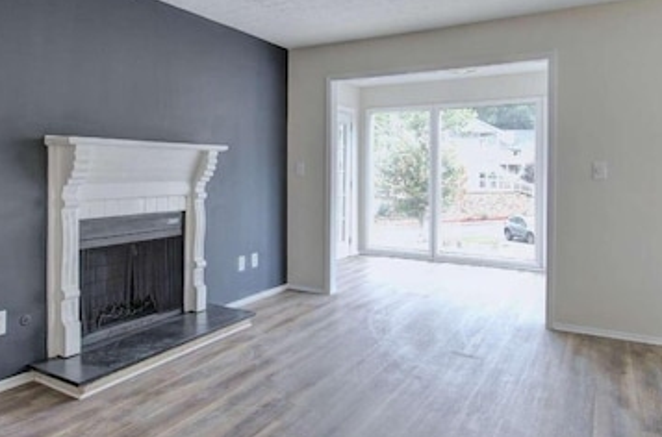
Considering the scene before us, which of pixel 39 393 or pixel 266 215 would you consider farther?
pixel 266 215

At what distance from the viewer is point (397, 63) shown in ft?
15.6

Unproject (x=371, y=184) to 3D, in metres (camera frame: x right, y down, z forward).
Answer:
(0.56, -0.53, 7.54)

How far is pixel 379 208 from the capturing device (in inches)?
296

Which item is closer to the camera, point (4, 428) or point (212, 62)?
point (4, 428)

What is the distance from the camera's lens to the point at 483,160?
6809 mm

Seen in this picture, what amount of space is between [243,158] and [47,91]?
2.04 meters

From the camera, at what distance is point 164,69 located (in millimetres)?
3737

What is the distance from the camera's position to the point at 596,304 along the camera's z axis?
4.19 meters

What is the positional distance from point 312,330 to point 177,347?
1.11 meters

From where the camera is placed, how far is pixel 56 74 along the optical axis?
9.67 feet

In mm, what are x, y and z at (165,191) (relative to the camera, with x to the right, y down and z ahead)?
(-1253, -211, 3754)

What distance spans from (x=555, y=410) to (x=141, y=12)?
11.8ft

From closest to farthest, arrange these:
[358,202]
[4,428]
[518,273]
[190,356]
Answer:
[4,428] < [190,356] < [518,273] < [358,202]

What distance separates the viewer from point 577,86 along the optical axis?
4090 millimetres

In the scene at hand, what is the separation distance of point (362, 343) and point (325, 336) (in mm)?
301

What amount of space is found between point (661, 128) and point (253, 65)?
3.32 m

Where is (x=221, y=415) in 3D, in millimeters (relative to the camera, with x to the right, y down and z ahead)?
(-574, 997, 2684)

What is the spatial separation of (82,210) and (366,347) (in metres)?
2.14

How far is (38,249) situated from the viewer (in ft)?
9.61

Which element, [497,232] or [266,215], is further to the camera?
[497,232]

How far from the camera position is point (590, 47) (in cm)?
402

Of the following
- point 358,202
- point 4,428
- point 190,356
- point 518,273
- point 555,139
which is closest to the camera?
point 4,428
